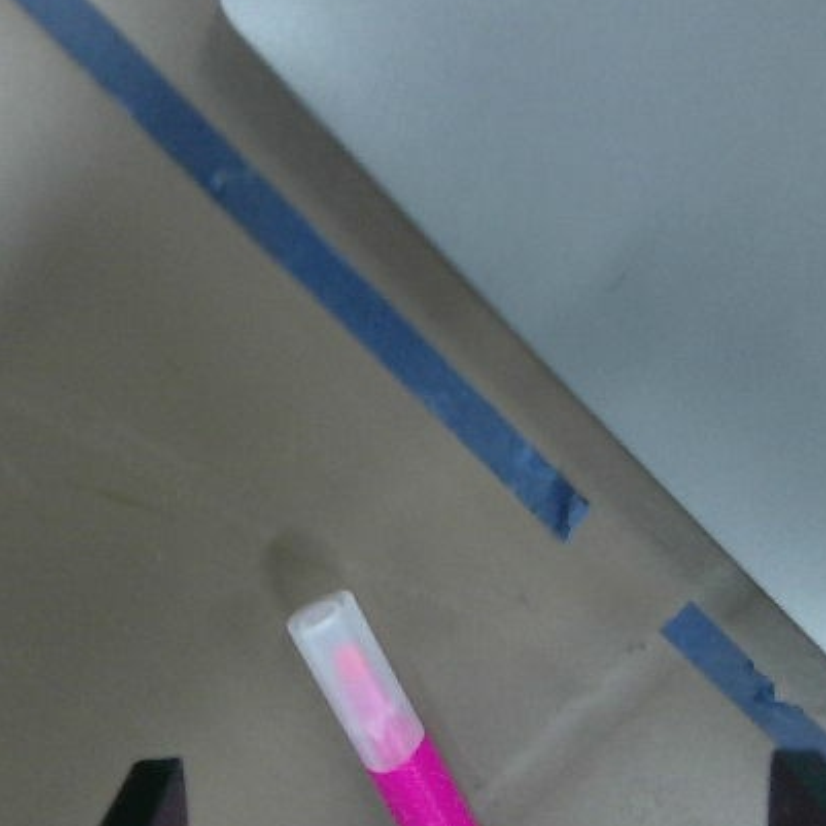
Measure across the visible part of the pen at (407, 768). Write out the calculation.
Actual size ≈ 1.5 cm
Edges: (376, 786), (437, 752)
Size in pixels = √((437 - 376)² + (786 - 752)²) = 70 px
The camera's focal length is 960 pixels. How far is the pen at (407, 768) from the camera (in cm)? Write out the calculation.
Depth = focal length · actual size / size in pixels = 960 · 1.5 / 70 = 20.6 cm
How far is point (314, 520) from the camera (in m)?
0.204
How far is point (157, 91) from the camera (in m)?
0.184
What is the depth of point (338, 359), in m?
0.197
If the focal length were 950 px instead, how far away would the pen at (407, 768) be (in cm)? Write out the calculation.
Depth = focal length · actual size / size in pixels = 950 · 1.5 / 70 = 20.4 cm
